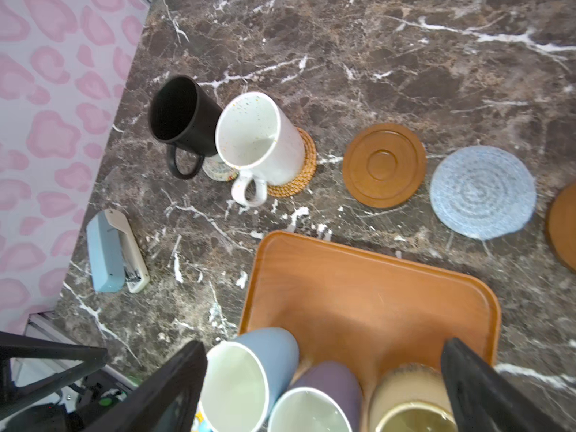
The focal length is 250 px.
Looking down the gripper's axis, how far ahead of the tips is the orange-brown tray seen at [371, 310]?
16.5 cm
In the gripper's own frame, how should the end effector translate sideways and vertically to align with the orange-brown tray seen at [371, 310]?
right by 6.2 cm / down by 15.4 cm
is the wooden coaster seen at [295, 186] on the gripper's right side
no
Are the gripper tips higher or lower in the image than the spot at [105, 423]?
higher
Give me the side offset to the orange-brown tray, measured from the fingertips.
right by 6.2 cm
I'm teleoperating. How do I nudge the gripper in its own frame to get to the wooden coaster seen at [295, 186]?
left by 4.0 cm / down by 4.3 cm / forward by 28.4 cm
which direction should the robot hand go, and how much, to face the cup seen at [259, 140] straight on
left by 9.5 cm / up by 1.4 cm
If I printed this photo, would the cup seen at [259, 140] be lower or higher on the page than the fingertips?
higher
